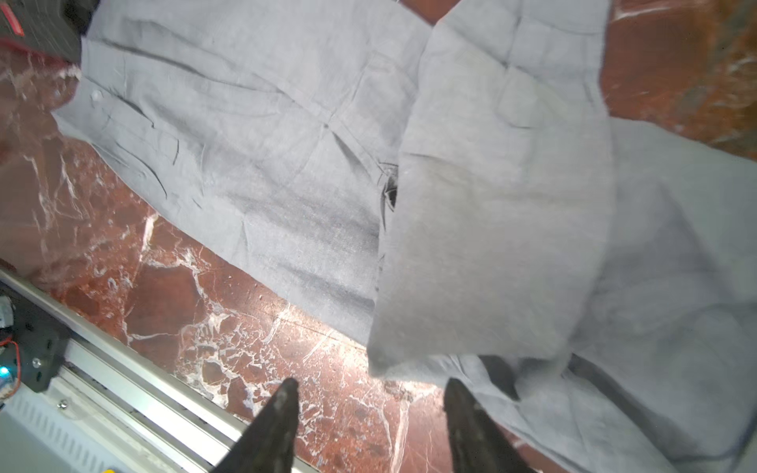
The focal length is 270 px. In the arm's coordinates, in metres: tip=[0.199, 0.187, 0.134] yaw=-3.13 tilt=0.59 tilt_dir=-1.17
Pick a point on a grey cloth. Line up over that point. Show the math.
Grey cloth: at (366, 151)
Going straight down, the gripper lands at: (403, 315)
Gap right in the image ~ -0.024 m
Gap up in the image ~ 0.119 m
Image right, in the arm's axes = (cos(yaw), sin(yaw)) = (cos(-3.13), sin(-3.13)) = (-1.000, -0.012)
Image up, in the arm's axes = (-sin(yaw), cos(yaw)) = (0.012, -1.000)
Move = gap right * image right + gap up * image up = -0.024 * (-1.000, -0.012) + 0.119 * (0.012, -1.000) = (0.025, -0.119) m
Goal = tip + move = (0.199, 0.187) + (0.025, -0.119) = (0.224, 0.068) m
Distance to move = sqrt(0.025**2 + (-0.119)**2) = 0.122 m
Lined up to begin with (within 0.02 m)? 0.122 >= 0.02, so no
